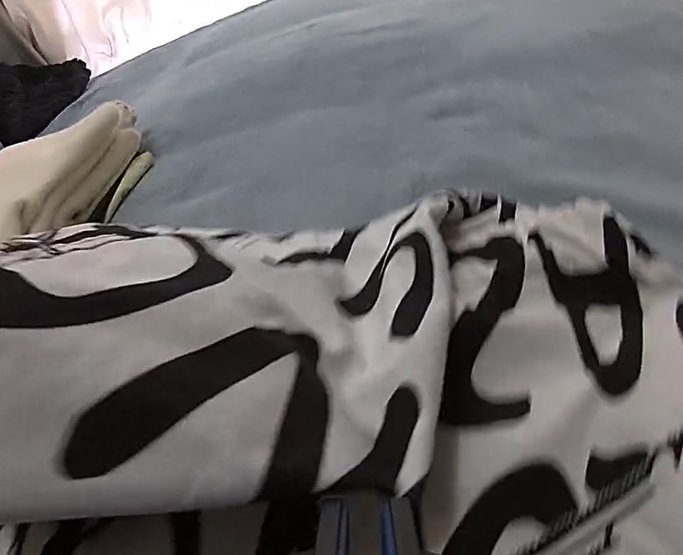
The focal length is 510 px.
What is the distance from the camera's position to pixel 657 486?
0.446ft

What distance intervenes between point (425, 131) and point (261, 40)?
516 mm

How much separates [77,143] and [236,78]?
0.25 metres

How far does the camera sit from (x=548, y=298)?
200mm

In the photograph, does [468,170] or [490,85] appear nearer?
[468,170]

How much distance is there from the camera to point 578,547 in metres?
0.13

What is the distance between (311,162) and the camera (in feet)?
1.32

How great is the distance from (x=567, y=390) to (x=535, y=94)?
0.31 metres

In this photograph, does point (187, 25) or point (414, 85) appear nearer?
point (414, 85)

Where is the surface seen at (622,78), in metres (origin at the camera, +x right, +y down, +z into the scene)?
(0.241, -0.189, 0.380)

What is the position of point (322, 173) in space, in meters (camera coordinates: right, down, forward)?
(-0.014, -0.080, 0.384)

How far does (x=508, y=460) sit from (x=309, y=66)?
54.0cm

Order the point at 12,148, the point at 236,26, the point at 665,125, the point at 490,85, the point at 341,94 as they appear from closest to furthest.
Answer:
the point at 665,125
the point at 490,85
the point at 341,94
the point at 12,148
the point at 236,26

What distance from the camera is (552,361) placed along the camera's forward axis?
0.589 ft

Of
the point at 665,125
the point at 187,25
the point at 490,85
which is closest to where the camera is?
the point at 665,125

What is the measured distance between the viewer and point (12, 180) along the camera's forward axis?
1.712ft

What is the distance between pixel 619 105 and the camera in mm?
350

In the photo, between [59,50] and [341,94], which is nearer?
[341,94]

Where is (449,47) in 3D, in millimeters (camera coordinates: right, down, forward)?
(111, -253, 506)

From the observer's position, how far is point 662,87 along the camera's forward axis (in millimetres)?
355

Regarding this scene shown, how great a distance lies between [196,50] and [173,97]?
0.29m

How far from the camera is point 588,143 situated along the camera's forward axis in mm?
326

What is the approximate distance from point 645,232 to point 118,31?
141.0 centimetres
